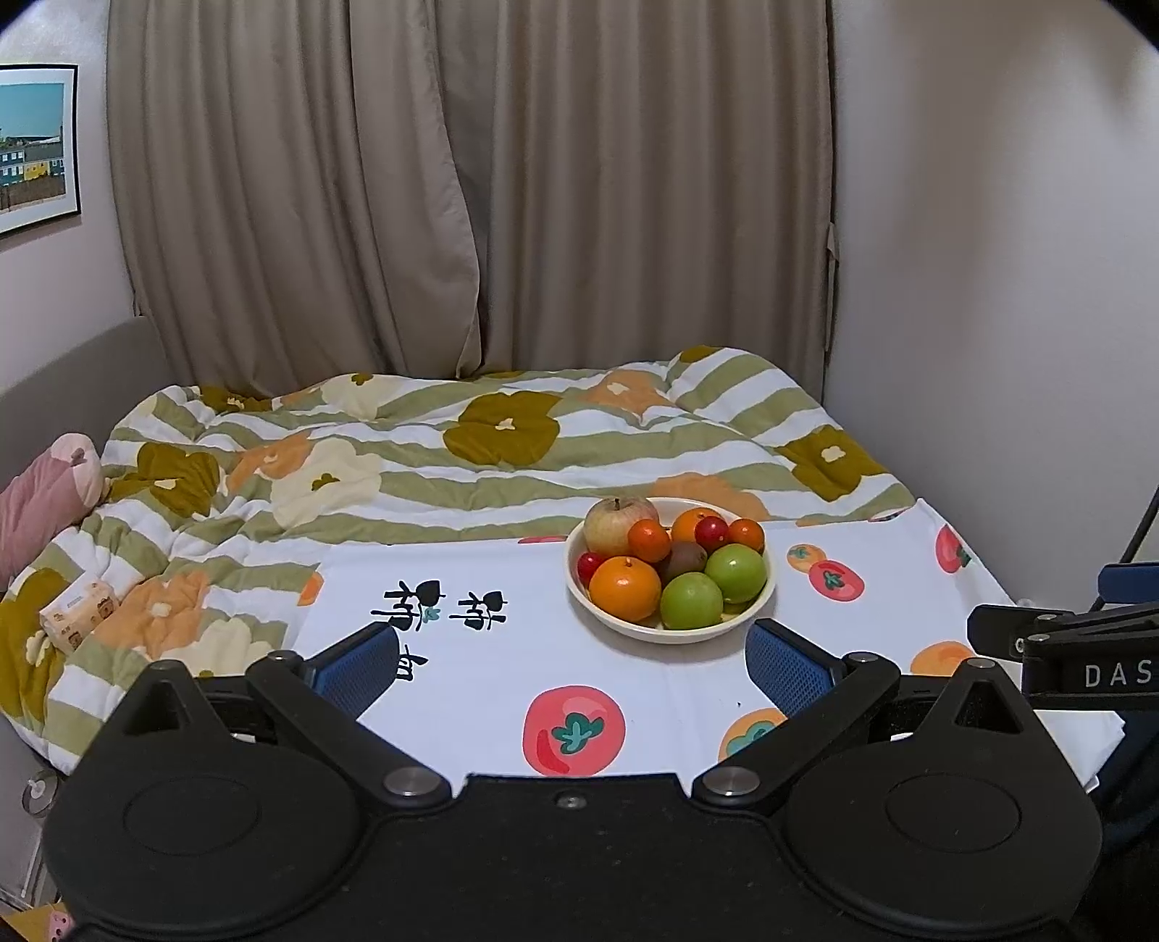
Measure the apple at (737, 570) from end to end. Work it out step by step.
True size ≈ 5.2 cm
Edge pixels: (720, 548), (756, 595)
Apparent size = √((756 − 720)² + (595 − 548)²) = 59 px
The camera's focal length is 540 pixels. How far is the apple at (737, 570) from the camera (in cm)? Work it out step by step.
Depth = focal length × true size ÷ apparent size = 540 × 5.2 ÷ 59 = 47.6 cm
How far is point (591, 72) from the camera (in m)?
1.090
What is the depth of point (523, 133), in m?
1.165
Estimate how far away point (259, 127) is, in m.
1.036
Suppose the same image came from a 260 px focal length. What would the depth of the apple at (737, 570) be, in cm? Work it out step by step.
Depth = focal length × true size ÷ apparent size = 260 × 5.2 ÷ 59 = 22.9 cm
